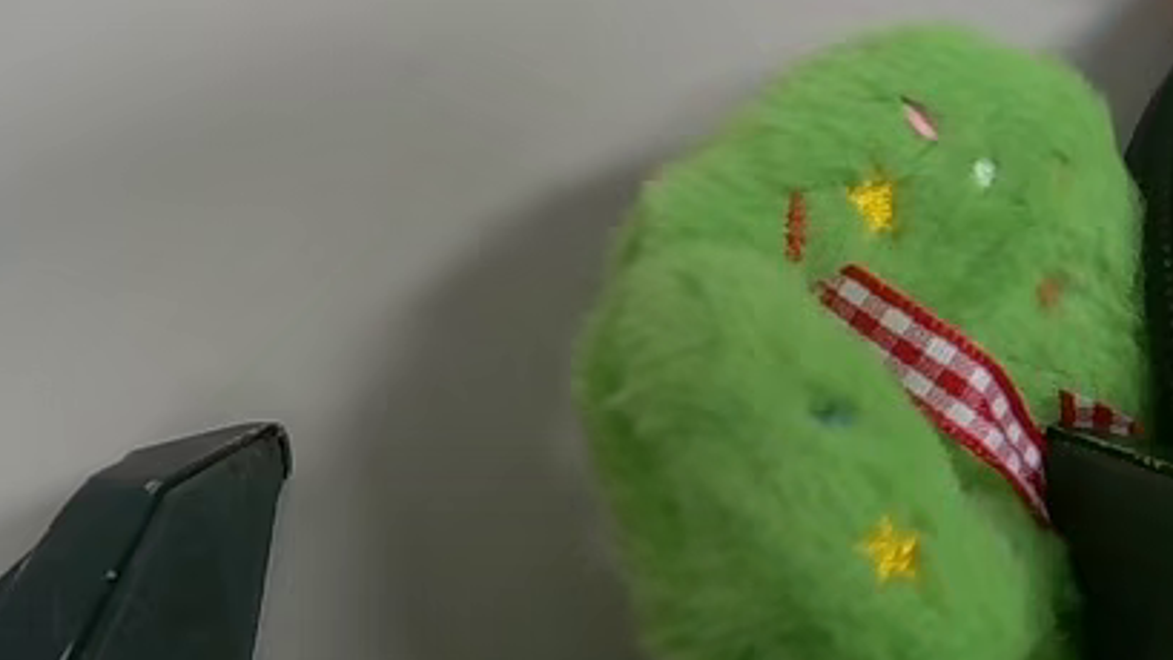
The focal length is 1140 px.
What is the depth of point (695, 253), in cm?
9.1
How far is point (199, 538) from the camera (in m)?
0.079
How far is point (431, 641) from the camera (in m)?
0.099
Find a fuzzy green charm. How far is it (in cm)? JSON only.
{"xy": [856, 434], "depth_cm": 8.4}
